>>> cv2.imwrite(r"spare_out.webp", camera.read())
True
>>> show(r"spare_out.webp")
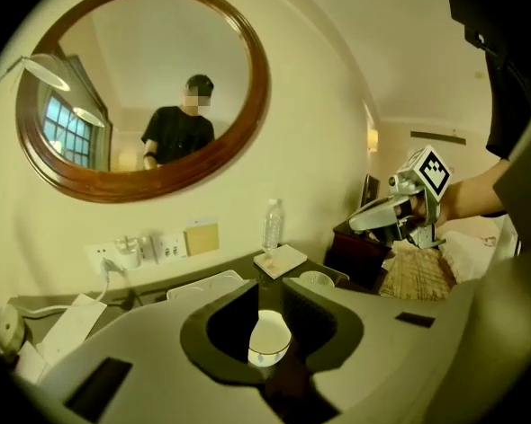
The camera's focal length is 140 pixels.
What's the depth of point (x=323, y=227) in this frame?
Roughly 96.8cm
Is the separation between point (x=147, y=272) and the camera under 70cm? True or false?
True
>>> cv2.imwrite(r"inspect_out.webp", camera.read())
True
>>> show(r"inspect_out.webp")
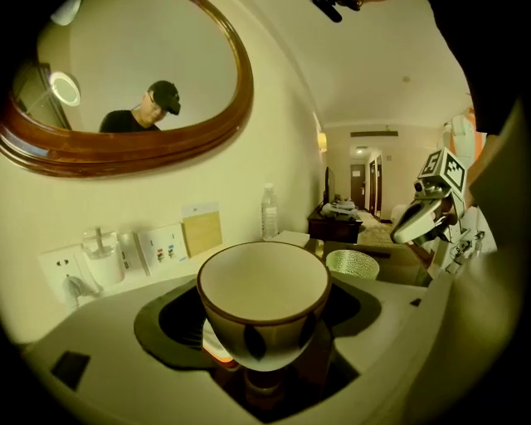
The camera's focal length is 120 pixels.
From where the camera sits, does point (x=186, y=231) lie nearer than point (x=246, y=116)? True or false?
True
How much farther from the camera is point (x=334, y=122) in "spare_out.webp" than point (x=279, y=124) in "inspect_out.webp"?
18.5cm
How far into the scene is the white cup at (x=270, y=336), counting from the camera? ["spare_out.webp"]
Roughly 22.3cm
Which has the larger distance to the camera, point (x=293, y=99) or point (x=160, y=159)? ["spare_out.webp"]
Point (x=293, y=99)
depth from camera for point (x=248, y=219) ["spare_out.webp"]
Roughly 50.4cm
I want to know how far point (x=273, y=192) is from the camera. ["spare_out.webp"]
Roughly 55.7cm
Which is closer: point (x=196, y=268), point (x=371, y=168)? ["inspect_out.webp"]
Point (x=196, y=268)
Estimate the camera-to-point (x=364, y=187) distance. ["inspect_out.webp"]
Roughly 349.9cm
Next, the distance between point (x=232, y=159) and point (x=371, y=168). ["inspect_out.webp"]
Roughly 485.4cm
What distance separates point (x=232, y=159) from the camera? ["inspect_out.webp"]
Roughly 35.8cm
